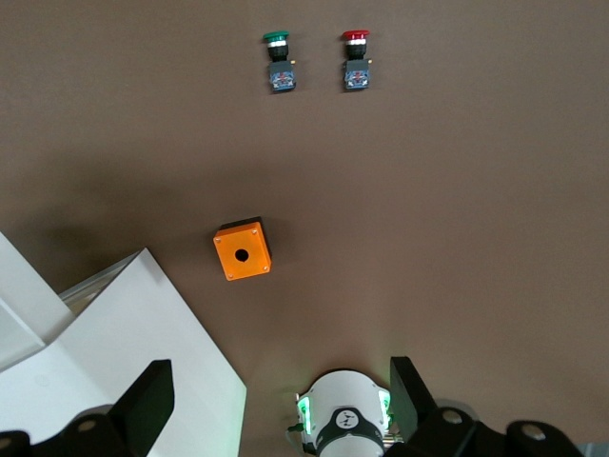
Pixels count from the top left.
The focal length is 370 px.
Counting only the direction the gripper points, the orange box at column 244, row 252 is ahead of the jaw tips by 43.4 centimeters.
